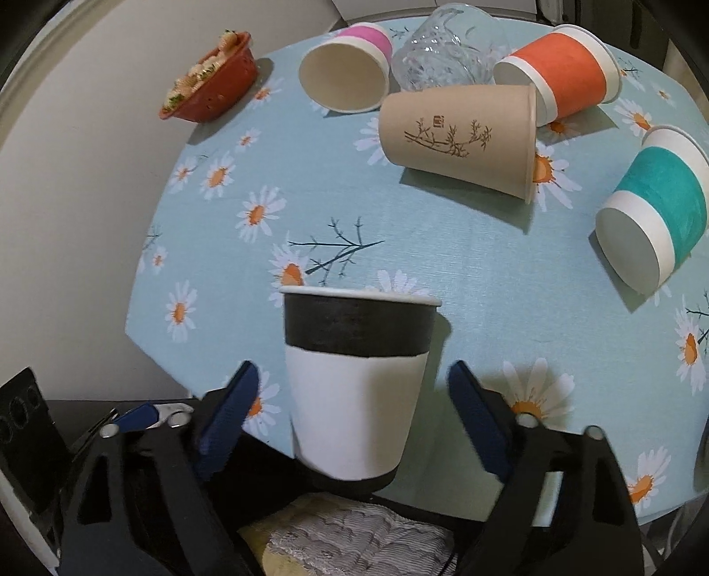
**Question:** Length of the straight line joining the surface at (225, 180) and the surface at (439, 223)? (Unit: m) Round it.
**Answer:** 0.23 metres.

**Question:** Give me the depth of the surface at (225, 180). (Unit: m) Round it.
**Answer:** 0.25 metres.

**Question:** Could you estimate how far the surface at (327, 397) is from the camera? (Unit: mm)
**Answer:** 95 millimetres.

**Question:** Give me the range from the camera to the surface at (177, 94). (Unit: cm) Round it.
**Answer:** 23 centimetres.

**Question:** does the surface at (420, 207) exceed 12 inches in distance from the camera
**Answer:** No.

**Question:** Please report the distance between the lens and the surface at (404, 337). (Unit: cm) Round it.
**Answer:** 9 centimetres.

